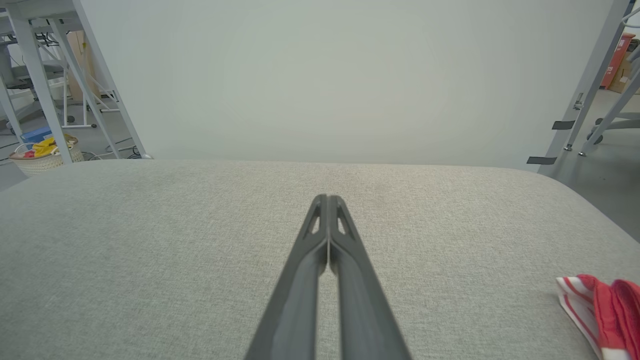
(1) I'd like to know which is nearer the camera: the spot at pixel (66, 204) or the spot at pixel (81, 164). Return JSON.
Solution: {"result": "spot at pixel (66, 204)"}
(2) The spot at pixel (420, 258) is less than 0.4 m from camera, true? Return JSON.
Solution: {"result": true}
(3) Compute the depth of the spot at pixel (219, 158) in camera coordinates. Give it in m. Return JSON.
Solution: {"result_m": 0.782}
